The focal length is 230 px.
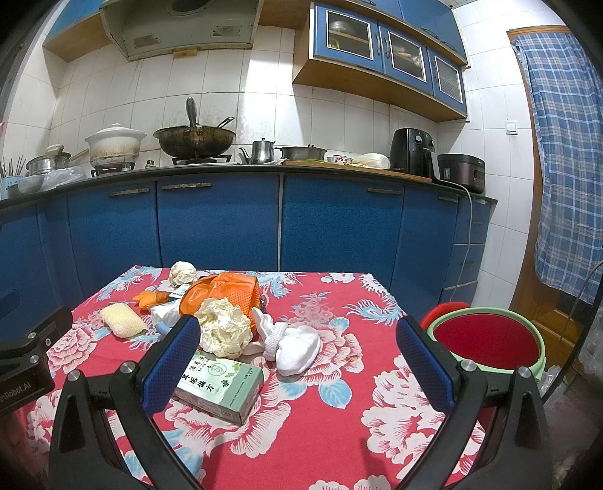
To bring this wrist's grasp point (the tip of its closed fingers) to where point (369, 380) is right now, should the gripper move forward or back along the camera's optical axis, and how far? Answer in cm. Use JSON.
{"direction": "forward", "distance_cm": 6.9}

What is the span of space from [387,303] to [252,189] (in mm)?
471

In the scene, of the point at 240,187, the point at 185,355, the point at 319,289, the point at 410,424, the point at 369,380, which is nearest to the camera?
the point at 185,355

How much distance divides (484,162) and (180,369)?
141.7 centimetres

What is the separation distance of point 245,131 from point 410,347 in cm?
115.5

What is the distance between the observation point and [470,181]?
35.56 inches

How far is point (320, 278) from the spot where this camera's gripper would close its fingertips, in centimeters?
33.4

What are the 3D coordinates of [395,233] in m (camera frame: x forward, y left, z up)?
(0.802, -0.357, 0.061)

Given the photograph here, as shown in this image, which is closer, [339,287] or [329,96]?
[339,287]

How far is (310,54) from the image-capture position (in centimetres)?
71.5

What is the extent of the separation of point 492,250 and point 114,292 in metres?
1.613

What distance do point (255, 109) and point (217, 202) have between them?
0.676 metres

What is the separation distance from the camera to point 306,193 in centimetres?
67.6

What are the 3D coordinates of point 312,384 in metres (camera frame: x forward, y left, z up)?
(0.198, -0.013, -0.131)

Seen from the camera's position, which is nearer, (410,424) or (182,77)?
(410,424)

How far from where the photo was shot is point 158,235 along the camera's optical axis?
0.590 m

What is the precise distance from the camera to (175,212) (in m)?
0.587

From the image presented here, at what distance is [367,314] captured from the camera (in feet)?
1.068

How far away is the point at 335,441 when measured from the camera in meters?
0.133

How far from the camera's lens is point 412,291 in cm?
91.2

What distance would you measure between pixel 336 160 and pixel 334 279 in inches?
26.19

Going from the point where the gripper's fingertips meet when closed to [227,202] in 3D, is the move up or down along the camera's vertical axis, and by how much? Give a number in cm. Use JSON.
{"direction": "up", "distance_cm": 16.9}

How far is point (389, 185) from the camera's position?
0.740 meters

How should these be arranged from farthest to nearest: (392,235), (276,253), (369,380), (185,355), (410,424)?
(392,235) → (276,253) → (369,380) → (410,424) → (185,355)

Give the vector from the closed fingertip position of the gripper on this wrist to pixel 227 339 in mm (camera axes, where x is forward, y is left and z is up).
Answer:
(69, 69, -47)

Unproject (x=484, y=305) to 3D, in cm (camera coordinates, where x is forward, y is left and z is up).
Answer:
(102.4, -111.3, -33.6)

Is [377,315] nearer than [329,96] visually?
Yes
